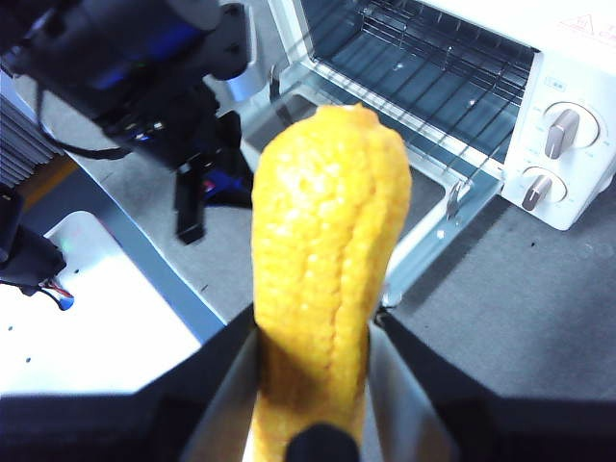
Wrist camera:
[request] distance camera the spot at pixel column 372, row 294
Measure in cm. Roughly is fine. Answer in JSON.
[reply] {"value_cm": 10}
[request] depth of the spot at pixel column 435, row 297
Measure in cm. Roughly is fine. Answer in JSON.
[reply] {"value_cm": 42}
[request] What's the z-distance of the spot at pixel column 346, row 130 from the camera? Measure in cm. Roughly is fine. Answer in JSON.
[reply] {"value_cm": 10}
